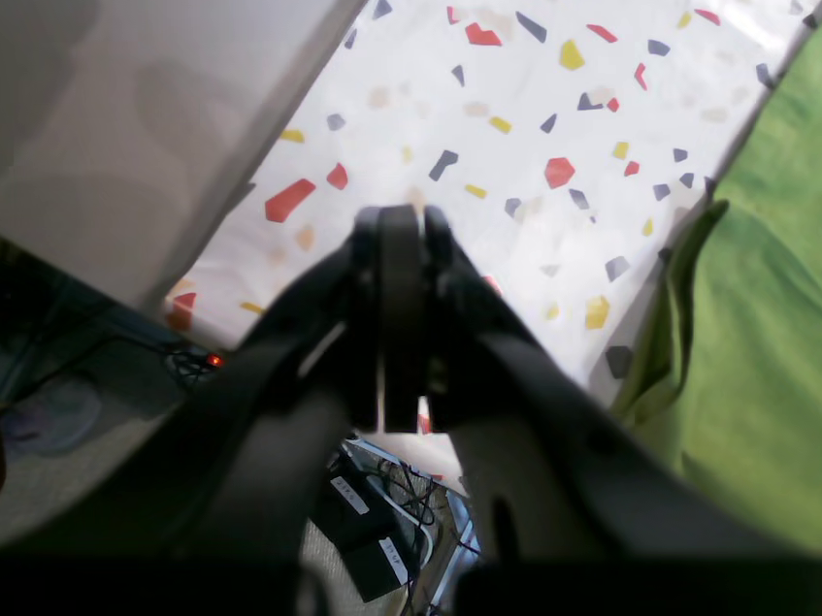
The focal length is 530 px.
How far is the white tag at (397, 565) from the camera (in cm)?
93.9
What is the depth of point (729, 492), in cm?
22.2
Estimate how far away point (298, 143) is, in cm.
20.0
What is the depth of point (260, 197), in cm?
19.7
